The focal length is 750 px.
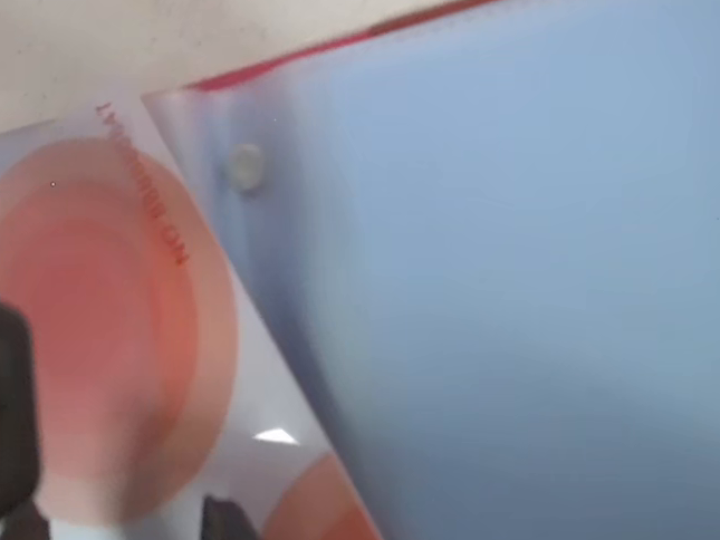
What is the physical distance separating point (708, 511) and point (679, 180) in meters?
0.033

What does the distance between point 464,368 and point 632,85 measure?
0.038m

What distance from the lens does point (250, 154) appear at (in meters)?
0.117

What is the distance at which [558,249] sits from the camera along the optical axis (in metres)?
0.106

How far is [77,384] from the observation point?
0.112 metres

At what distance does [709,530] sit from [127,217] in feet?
0.246

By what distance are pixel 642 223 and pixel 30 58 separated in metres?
0.099

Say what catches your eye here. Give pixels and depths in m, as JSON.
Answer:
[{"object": "red disc", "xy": [96, 329], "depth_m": 0.110}]

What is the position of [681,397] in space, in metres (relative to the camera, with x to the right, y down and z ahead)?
(0.033, 0.012, 0.103)

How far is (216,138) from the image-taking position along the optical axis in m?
0.118

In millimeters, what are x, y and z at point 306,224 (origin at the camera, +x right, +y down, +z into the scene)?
(-8, -6, 114)

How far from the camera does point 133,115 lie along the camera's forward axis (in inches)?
4.27

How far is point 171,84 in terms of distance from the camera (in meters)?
0.120

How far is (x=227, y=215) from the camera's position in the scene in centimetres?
11.8

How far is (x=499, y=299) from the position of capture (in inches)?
4.25
